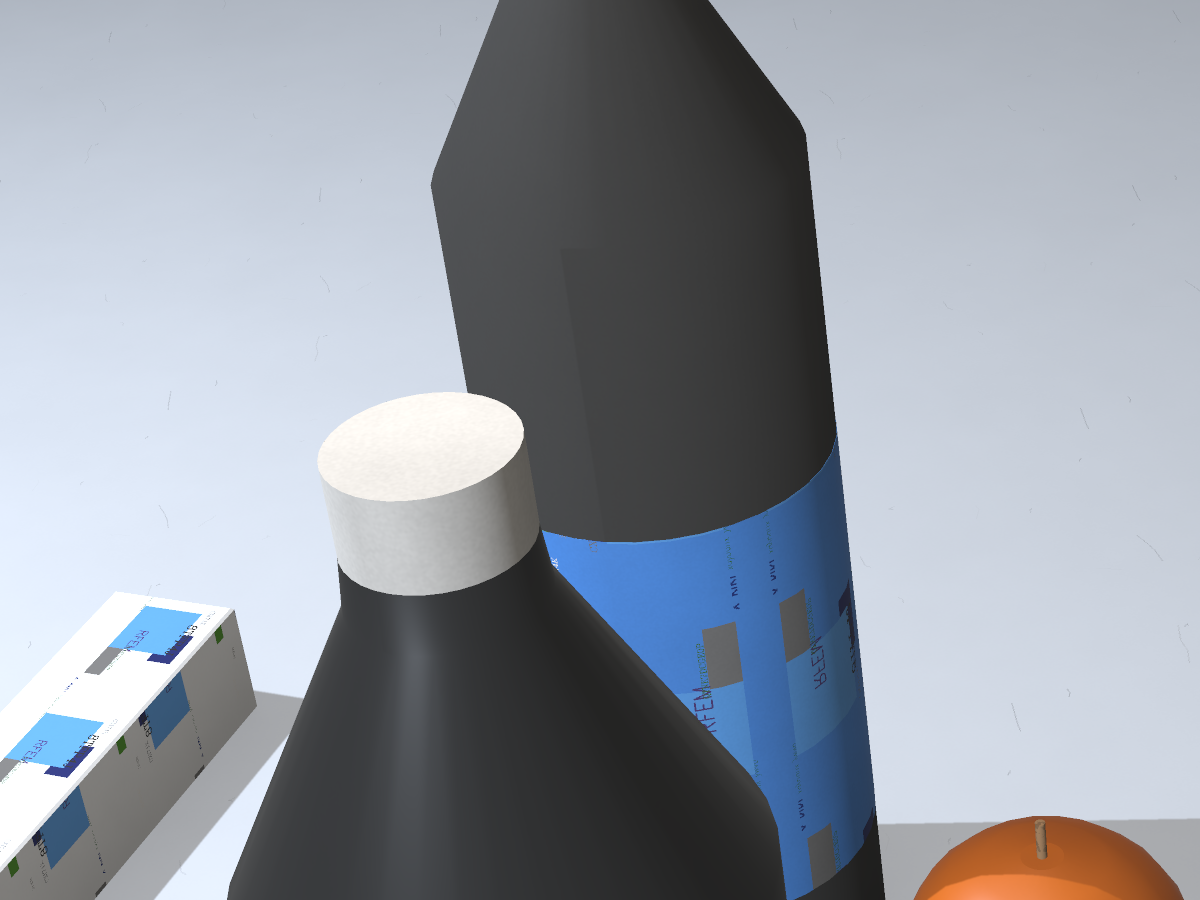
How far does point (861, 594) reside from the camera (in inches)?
36.38

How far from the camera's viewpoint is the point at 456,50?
1.350 m

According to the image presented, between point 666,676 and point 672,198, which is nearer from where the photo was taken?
point 672,198

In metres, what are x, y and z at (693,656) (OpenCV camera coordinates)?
(0.022, 0.049, 0.695)

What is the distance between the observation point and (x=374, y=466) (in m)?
0.414

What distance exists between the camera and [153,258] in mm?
1202

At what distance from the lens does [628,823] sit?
42.5 centimetres

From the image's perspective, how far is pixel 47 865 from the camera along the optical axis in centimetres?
81.7

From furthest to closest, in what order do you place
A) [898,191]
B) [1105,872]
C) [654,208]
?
[898,191]
[1105,872]
[654,208]

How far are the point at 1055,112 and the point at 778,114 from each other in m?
0.569

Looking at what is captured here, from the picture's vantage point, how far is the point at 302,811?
43.2 cm

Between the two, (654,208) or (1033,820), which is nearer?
(654,208)

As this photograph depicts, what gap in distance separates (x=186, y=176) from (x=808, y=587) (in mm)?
630

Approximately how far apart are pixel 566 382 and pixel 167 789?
26.9 cm

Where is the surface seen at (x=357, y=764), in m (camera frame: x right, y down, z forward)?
(-0.035, 0.046, 0.423)

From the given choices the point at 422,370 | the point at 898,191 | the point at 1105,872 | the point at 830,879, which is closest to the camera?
the point at 1105,872

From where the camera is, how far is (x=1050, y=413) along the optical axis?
1.004 metres

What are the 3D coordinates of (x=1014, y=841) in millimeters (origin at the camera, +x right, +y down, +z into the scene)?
(101, 95, 707)

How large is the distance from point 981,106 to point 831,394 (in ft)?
1.799

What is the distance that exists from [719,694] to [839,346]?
37.9cm

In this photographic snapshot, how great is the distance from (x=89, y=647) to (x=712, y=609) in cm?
26.9

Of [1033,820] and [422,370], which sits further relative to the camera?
[422,370]

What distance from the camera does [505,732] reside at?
41.8 cm
